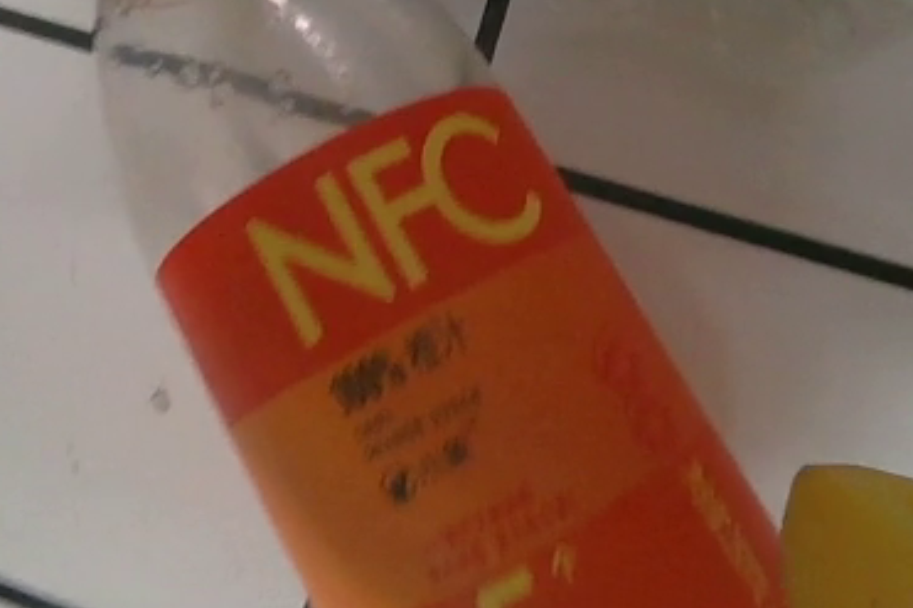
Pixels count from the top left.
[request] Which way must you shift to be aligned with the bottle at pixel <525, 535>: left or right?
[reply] right
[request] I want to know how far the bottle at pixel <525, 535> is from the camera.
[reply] 0.104 meters
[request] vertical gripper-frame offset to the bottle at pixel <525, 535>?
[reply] down 0.009 meters
